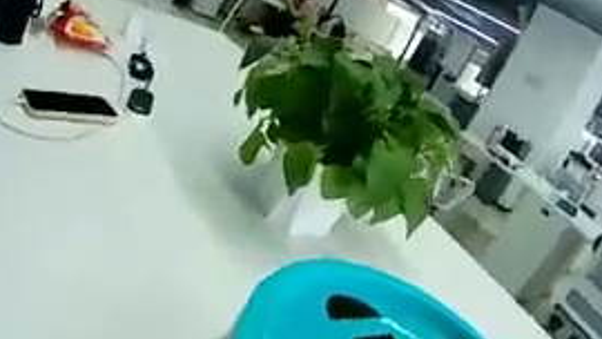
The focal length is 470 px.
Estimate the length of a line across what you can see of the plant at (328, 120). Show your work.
Actual size: about 34.1 cm
Edge pixels: (240, 88), (452, 166)
Apparent size = sqrt((452 - 240)^2 + (166 - 88)^2) = 226 px
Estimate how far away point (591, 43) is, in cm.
432.7
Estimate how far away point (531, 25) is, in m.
4.912
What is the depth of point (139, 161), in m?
0.705
